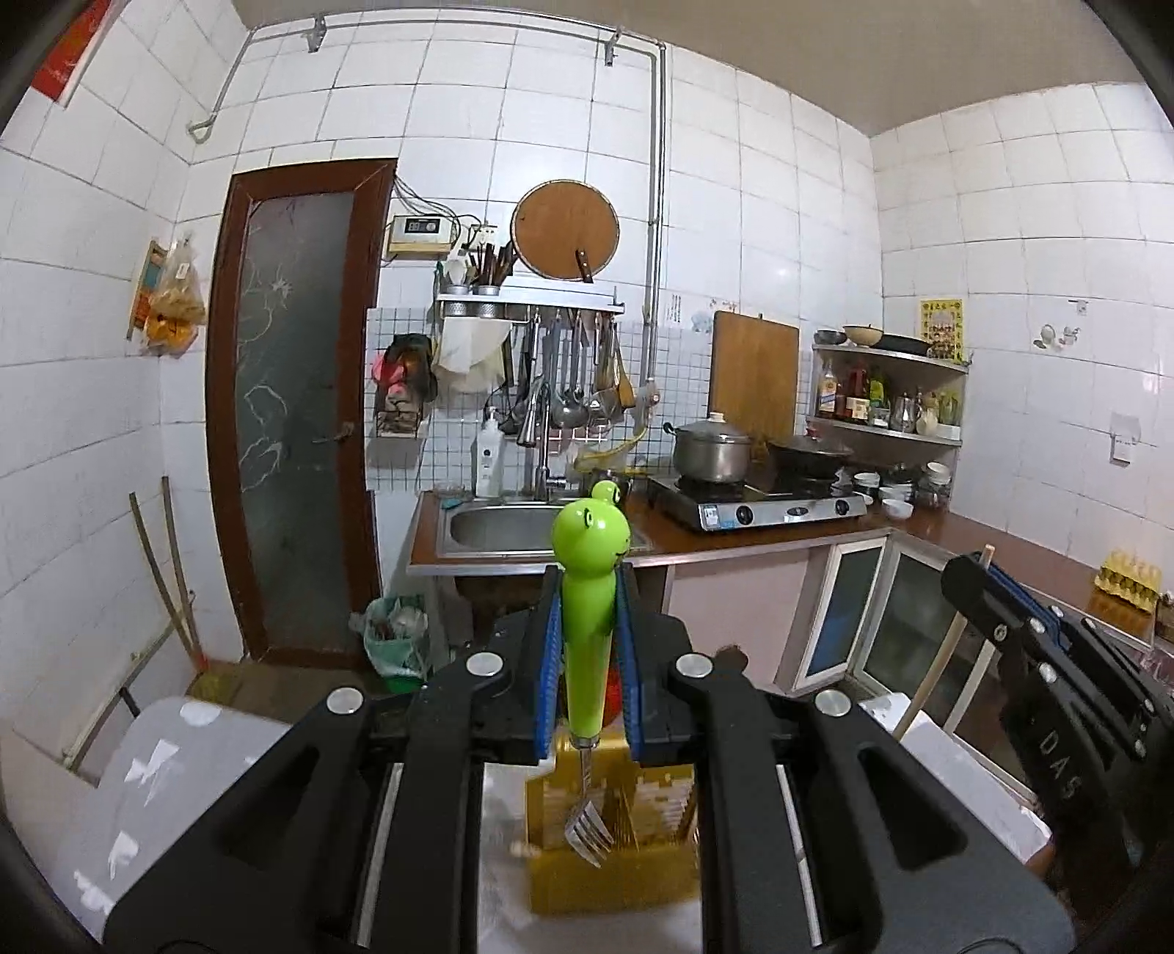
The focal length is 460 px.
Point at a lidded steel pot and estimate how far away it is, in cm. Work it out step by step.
Pixel: (712, 448)
Opposite edges: (673, 452), (750, 452)
Size in the image = 750 - 673 = 77 px
Actual size: about 23.2 cm
Distance from the camera = focal length * actual size / size in the image = 460 * 23.2 / 77 = 138.6 cm
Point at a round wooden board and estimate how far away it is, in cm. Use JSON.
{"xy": [566, 230], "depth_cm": 136.2}
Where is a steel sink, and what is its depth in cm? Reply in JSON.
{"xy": [514, 525], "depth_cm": 119.4}
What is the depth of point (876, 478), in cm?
174.4
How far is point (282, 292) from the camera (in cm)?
117.0
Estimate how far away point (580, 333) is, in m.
1.42
